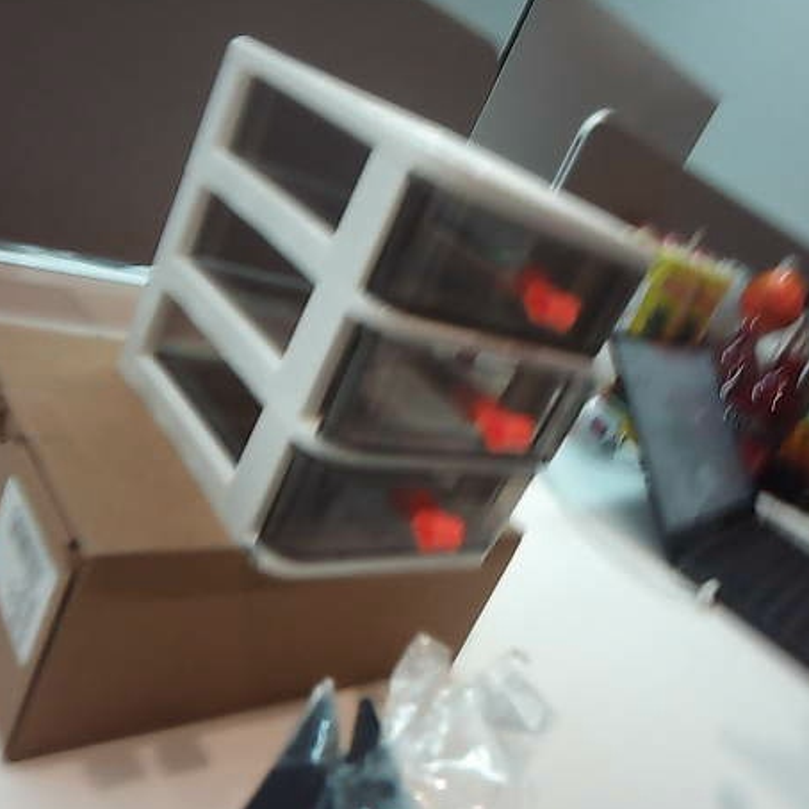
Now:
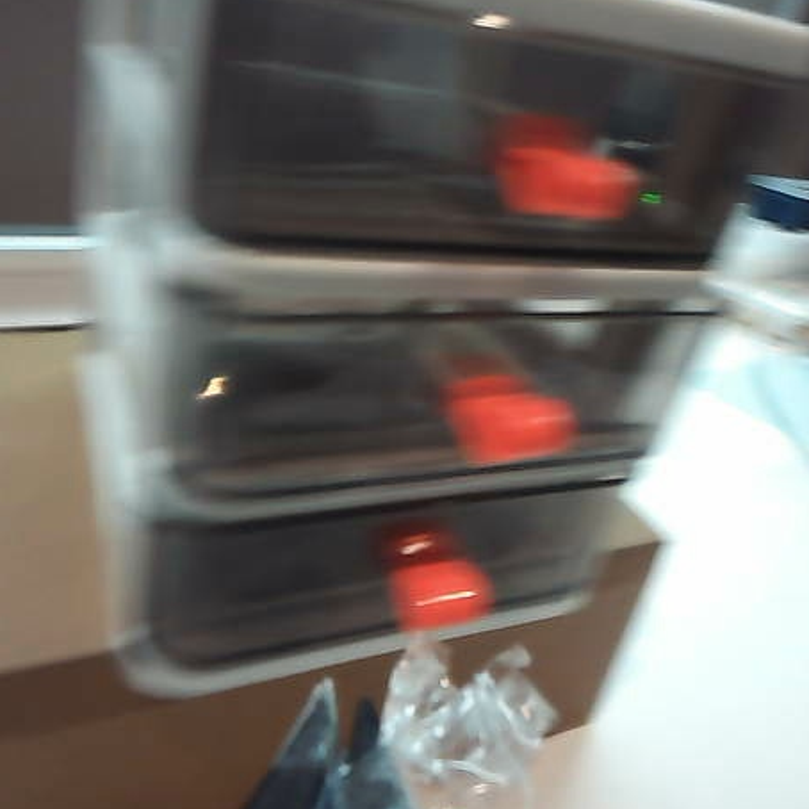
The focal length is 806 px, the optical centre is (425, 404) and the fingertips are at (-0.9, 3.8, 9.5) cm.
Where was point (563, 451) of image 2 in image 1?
[525, 450]
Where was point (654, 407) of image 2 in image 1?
[551, 437]
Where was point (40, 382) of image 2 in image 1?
[95, 371]
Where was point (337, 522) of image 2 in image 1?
[397, 477]
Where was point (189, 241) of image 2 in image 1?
[372, 303]
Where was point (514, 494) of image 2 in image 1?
[477, 479]
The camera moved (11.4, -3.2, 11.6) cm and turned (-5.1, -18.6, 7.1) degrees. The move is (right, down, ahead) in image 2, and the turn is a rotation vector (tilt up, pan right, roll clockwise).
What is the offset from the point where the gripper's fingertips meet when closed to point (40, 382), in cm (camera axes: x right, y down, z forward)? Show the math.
Same point in image 1: (95, 371)
Lens distortion: small
With the camera's turn undone = (95, 371) rotated by (5.1, 18.6, -7.1) degrees = (366, 326)
Parallax in x = 366 - 40 = 326 px
Pixels from centre = 366 - 425 = -59 px
Depth = (focal length * move right - pixels from centre * move ahead) / parallax = (806 * 11.4 - (-59) * 11.6) / 326 = (9188.4 - (-684.4)) / 326 = 9872.8 / 326 = 30.3 cm
Right of the camera: about -14.3 cm
Down from the camera: about -0.8 cm
Offset = (right, down, depth) - fingertips = (-14.3, -0.8, 30.3) - (-0.9, 3.8, 9.5) = (-13.4, -4.6, 20.8) cm
Would the fingertips close on that exact spot? no
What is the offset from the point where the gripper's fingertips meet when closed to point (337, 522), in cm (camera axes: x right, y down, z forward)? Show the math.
Same point in image 1: (397, 477)
Lens distortion: small
With the camera's turn undone = (397, 477) rotated by (5.1, 18.6, -7.1) degrees = (670, 392)
Parallax in x = 670 - 337 = 333 px
Pixels from centre = 670 - 425 = 245 px
Depth = (focal length * move right - pixels from centre * move ahead) / parallax = (806 * 11.4 - 245 * 11.6) / 333 = (9188.4 - 2842) / 333 = 6346.4 / 333 = 19.1 cm
Right of the camera = (x - centre x) * depth / focal length = (337 - 425) * 19.1 / 806 = -2.1 cm
Down from the camera = (y - centre y) * depth / focal length = (522 - 404) * 19.1 / 806 = 2.8 cm
Offset = (right, down, depth) - fingertips = (-2.1, 2.8, 19.1) - (-0.9, 3.8, 9.5) = (-1.2, -1.0, 9.6) cm
Would the fingertips close on that exact spot? no
